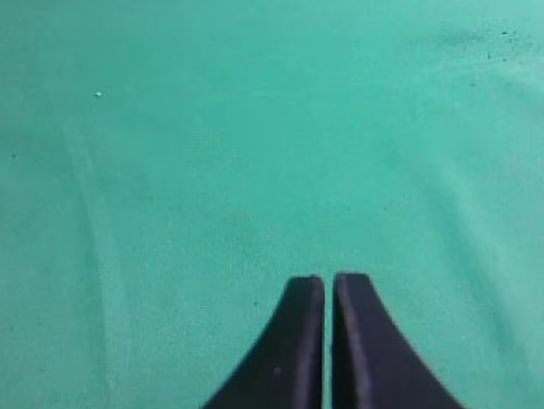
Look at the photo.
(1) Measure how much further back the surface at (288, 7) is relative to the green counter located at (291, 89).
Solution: 70 mm
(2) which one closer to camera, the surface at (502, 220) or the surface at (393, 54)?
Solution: the surface at (502, 220)
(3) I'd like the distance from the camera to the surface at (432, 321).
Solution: 271 mm
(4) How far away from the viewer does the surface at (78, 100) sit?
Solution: 421 mm
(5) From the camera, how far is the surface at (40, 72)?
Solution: 449 mm
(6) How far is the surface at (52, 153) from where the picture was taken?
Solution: 388 mm
